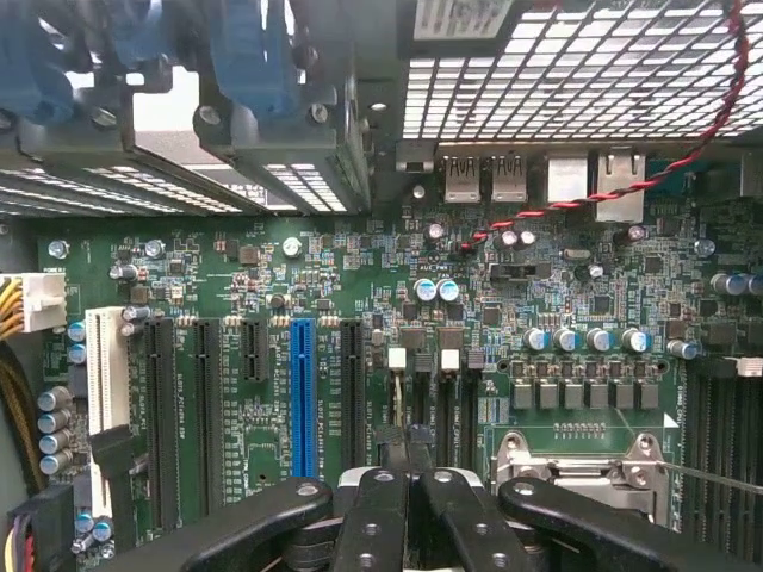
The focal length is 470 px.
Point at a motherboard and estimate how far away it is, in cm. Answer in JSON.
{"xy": [274, 339], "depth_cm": 19.9}
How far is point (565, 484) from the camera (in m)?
0.194
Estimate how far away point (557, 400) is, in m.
0.195
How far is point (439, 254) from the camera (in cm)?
19.6
